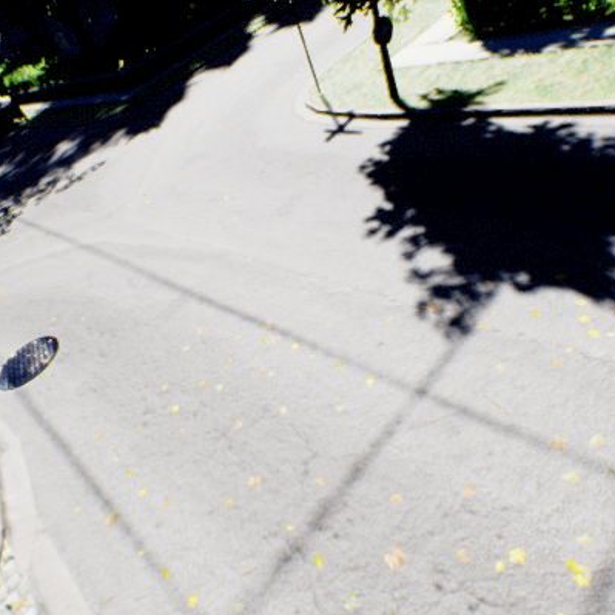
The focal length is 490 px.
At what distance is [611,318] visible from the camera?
479cm

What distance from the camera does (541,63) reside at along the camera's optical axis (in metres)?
8.97

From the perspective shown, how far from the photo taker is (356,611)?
364 centimetres

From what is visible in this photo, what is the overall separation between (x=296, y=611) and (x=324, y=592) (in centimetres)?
24

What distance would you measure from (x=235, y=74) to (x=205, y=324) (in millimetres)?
13331

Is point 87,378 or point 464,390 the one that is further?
point 87,378

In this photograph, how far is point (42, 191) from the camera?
1470cm

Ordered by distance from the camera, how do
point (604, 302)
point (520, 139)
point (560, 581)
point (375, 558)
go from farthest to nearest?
point (520, 139)
point (604, 302)
point (375, 558)
point (560, 581)

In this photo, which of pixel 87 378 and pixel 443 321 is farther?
pixel 87 378

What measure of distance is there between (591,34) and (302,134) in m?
5.50

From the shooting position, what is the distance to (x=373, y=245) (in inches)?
269

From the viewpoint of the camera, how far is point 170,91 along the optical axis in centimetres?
1877

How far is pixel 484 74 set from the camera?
9467 millimetres

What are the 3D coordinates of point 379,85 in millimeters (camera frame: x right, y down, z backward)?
(1568, -4940, -10964)

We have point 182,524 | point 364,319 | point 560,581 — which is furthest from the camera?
point 364,319

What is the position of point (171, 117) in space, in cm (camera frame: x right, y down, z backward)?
(-449, -624, -1567)

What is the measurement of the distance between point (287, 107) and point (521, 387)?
10023 mm

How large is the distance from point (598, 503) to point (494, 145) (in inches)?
221

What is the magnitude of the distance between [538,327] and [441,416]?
135 centimetres

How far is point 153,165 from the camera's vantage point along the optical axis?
12682 mm

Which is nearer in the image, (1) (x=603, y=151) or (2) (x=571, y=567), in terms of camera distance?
(2) (x=571, y=567)

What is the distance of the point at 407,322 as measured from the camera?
5.56 m

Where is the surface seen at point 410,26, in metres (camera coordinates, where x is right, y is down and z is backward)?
(2.75, -7.62, -13.41)
